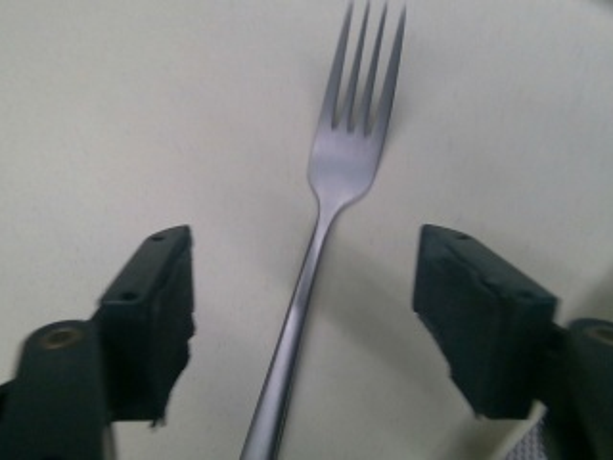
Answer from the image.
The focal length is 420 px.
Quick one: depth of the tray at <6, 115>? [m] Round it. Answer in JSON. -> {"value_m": 0.17}
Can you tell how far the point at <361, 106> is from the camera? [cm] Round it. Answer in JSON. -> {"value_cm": 15}
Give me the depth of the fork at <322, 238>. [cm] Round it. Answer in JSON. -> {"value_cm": 15}
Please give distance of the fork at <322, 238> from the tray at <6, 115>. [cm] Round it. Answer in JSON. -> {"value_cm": 15}
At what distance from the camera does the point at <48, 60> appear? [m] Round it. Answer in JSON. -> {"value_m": 0.17}
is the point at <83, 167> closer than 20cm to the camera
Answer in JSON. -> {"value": true}
